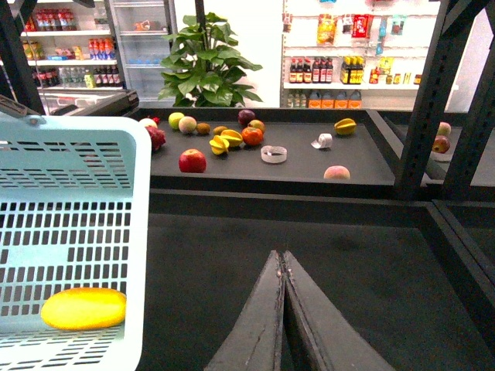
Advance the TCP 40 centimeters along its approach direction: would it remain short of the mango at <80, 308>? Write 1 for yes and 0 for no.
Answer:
0
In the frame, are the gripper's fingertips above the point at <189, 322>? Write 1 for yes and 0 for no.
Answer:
1
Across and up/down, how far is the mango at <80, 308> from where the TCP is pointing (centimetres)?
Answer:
left by 23.7, down by 27.9
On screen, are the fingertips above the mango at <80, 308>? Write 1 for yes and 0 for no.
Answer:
1
